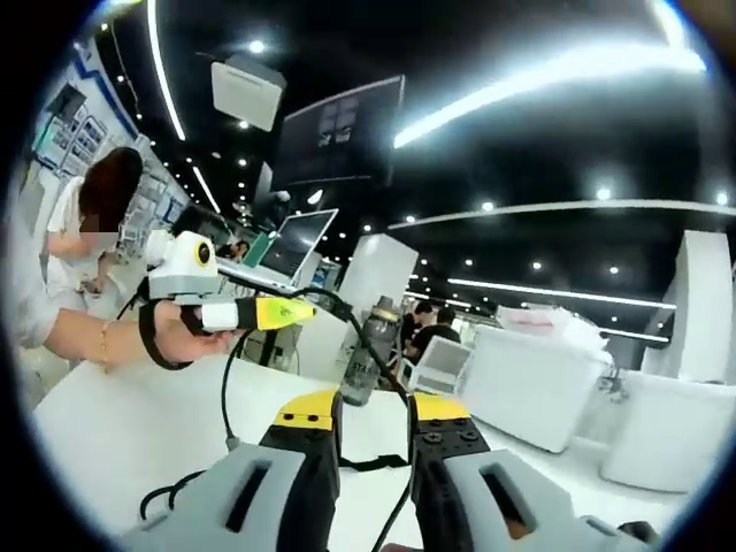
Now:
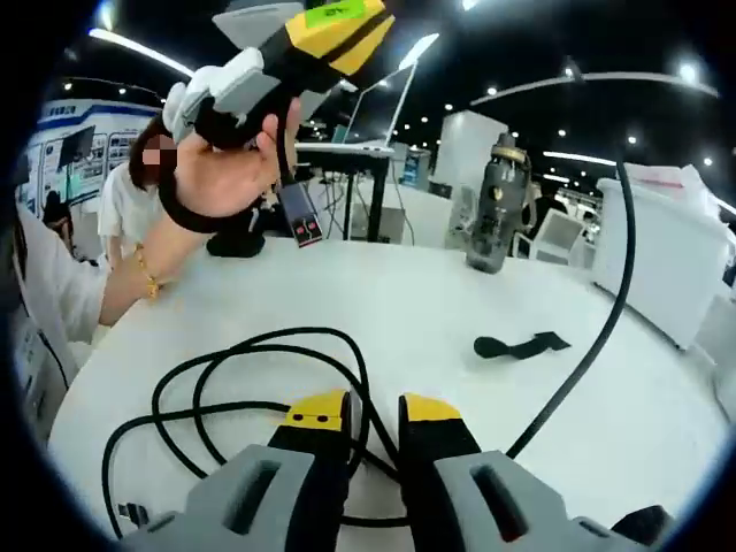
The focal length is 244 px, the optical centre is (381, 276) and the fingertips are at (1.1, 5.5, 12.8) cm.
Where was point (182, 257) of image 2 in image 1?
[135, 360]
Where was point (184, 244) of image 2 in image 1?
[141, 356]
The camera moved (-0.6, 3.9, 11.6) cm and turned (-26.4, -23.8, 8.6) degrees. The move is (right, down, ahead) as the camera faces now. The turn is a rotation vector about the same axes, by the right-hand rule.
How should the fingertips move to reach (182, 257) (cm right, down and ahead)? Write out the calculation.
Same point in image 1: (135, 360)
Lens distortion: too large to triangulate
Depth by eye ≈ 15.6 cm
Right of the camera ≈ -17.0 cm
Down from the camera ≈ -1.6 cm
Offset = (right, down, depth) − fingertips = (-17.0, -1.6, 15.6) − (1.1, 5.5, 12.8) = (-18.1, -7.1, 2.8) cm
Between the fingers? no
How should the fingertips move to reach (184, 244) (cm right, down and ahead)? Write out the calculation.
Same point in image 1: (141, 356)
Lens distortion: too large to triangulate
Depth by eye ≈ 14.7 cm
Right of the camera ≈ -15.8 cm
Down from the camera ≈ -2.6 cm
Offset = (right, down, depth) − fingertips = (-15.8, -2.6, 14.7) − (1.1, 5.5, 12.8) = (-16.9, -8.1, 1.9) cm
Between the fingers? no
